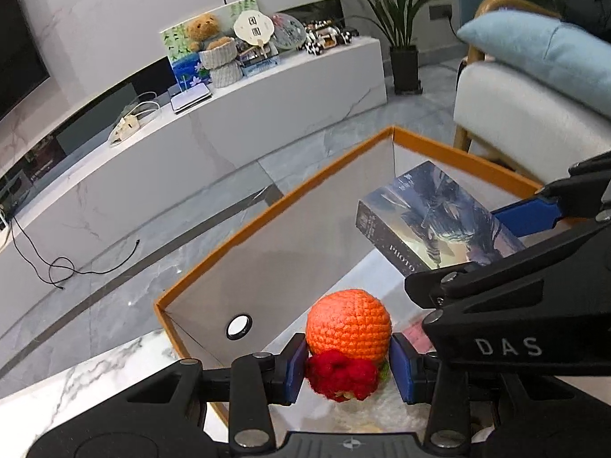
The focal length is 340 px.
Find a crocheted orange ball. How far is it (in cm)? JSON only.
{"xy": [351, 322], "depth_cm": 14.6}
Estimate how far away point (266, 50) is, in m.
1.054
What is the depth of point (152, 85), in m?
1.020
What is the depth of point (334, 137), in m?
1.231
